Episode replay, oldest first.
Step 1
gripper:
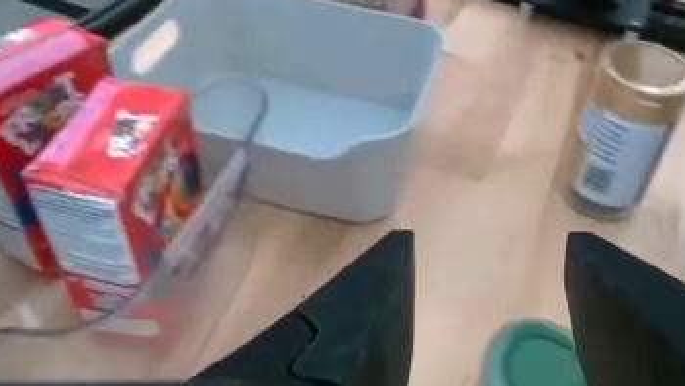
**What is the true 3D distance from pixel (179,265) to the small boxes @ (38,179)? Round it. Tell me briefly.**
I'd say 9 centimeters.

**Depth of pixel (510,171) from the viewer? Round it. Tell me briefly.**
Its depth is about 45 centimeters.

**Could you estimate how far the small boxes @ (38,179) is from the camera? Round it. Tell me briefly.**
About 27 centimeters from the camera.

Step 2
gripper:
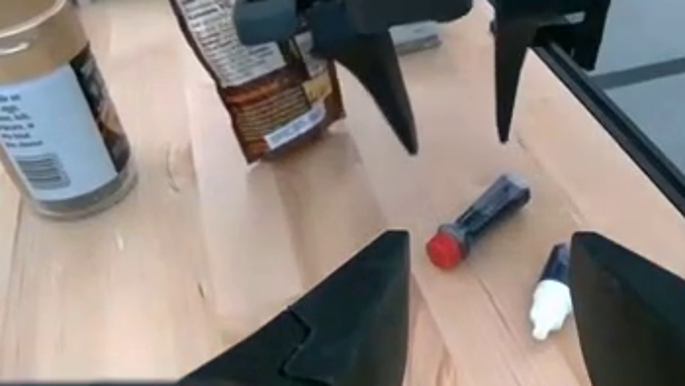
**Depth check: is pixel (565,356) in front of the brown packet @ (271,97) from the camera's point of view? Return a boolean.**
True

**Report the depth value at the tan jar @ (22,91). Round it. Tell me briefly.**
About 30 centimeters.

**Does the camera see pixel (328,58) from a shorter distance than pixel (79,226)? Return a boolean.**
True

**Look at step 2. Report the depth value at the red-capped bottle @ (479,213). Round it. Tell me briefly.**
Approximately 32 centimeters.

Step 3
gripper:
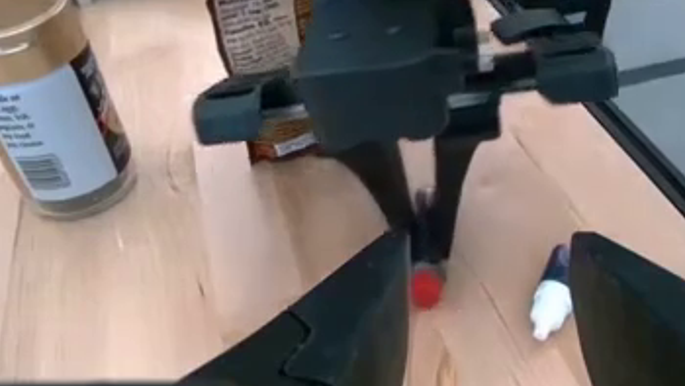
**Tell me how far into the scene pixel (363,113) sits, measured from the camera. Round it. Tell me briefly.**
20 centimeters from the camera.

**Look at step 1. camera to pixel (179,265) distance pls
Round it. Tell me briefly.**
It's 33 centimeters away.

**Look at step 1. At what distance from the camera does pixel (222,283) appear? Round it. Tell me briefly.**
Roughly 39 centimeters.

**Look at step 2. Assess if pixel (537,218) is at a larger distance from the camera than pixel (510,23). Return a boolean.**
True

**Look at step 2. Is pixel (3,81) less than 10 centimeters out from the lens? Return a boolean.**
False

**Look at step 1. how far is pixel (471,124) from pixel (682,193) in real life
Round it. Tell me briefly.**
That's roughly 17 centimeters.

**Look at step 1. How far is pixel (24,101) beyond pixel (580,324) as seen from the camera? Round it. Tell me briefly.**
By about 23 centimeters.

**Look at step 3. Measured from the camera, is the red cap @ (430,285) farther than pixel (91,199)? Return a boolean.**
False

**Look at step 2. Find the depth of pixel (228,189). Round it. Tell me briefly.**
It's about 37 centimeters away.

